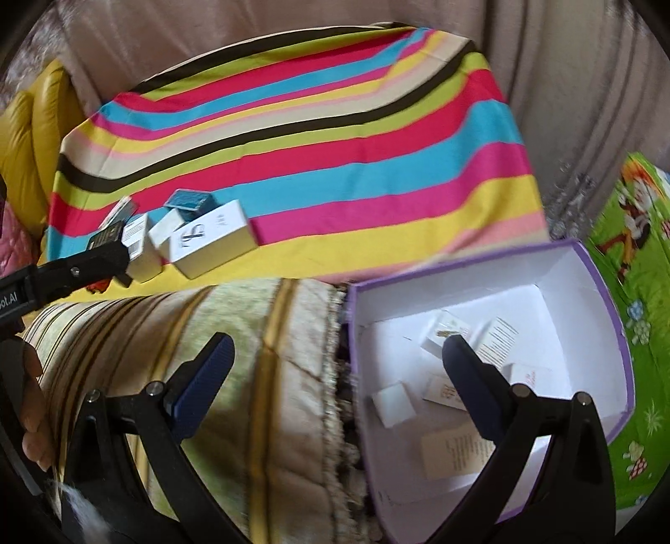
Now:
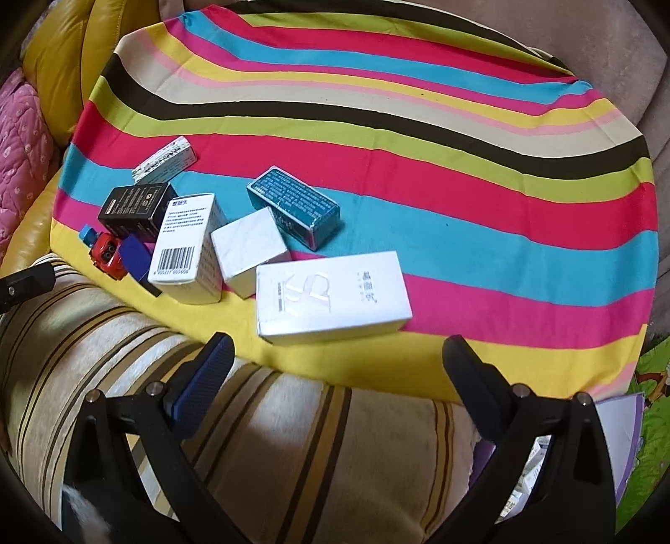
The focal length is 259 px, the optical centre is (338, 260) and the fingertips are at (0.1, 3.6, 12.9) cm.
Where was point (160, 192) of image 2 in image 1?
[118, 225]
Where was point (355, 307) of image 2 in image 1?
[216, 231]
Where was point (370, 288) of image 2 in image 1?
[223, 220]
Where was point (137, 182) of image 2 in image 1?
[104, 229]
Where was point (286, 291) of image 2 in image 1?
[183, 238]
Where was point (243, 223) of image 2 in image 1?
[163, 220]
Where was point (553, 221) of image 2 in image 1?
[392, 142]
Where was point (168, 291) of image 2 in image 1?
[130, 271]
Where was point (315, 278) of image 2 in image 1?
[196, 226]
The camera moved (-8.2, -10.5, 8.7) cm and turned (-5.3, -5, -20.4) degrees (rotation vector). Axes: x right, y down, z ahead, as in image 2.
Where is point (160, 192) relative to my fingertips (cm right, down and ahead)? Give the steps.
In image 1: (118, 225)
Lens distortion: too large to triangulate
Estimated depth ≈ 16.4 cm
Right of the camera ≈ -14.2 cm
Down from the camera ≈ -5.4 cm
From the fingertips = (right, down, depth) - fingertips = (-14.2, -5.4, 16.4) - (0.1, 3.6, 12.9) = (-14.3, -9.0, 3.5) cm
Between the fingers? no
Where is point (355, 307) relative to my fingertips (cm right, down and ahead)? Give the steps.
In image 1: (216, 231)
Lens distortion: too large to triangulate
Estimated depth ≈ 13.3 cm
Right of the camera = (x - centre x) * depth / focal length = (355 - 338) * 13.3 / 259 = 0.9 cm
Down from the camera = (y - centre y) * depth / focal length = (307 - 260) * 13.3 / 259 = 2.4 cm
From the fingertips = (right, down, depth) - fingertips = (0.9, 2.4, 13.3) - (0.1, 3.6, 12.9) = (0.8, -1.2, 0.4) cm
Between the fingers? maybe
